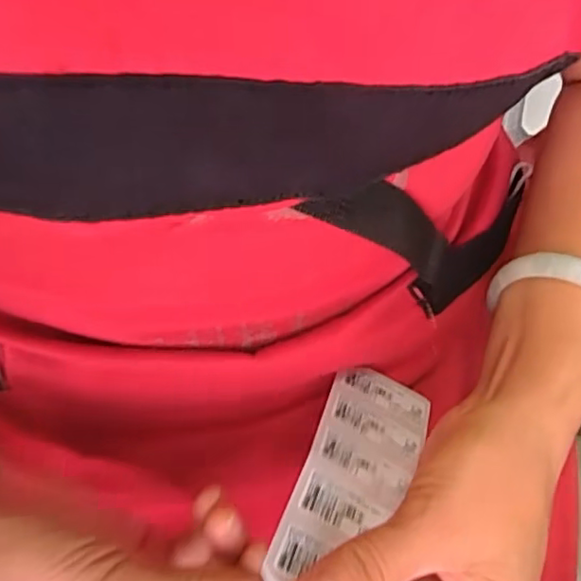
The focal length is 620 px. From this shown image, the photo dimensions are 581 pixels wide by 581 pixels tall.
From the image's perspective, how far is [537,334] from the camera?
255mm

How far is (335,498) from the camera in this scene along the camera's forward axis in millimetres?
237

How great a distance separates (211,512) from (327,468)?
1.99 inches

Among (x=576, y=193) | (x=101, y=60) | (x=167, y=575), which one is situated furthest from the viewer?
(x=576, y=193)

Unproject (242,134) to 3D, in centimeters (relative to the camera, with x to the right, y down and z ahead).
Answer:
(-1.4, -4.7, 19.8)

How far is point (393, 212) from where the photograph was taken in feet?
0.81

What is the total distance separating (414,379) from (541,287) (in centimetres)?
8.2

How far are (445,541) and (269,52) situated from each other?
163 mm

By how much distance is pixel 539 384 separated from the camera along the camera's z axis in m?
0.24

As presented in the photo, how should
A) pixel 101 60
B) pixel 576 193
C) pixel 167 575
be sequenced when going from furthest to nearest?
pixel 576 193 → pixel 167 575 → pixel 101 60

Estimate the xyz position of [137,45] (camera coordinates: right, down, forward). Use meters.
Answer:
(-0.040, -0.063, 0.174)

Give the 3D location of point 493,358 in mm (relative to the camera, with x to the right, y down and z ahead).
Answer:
(91, 31, 271)

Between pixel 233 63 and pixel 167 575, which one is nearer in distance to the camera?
pixel 233 63

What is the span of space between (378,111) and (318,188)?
34mm

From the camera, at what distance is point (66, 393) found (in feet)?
0.93

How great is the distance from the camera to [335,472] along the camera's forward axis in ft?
0.81

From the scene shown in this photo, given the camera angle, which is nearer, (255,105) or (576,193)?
(255,105)

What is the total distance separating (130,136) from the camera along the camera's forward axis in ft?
0.62

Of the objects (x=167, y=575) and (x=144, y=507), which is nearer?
(x=167, y=575)

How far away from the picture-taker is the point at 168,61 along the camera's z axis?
0.18 m

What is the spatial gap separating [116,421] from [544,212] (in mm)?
231

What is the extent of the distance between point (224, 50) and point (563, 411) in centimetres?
17.3

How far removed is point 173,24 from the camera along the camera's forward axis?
0.565ft
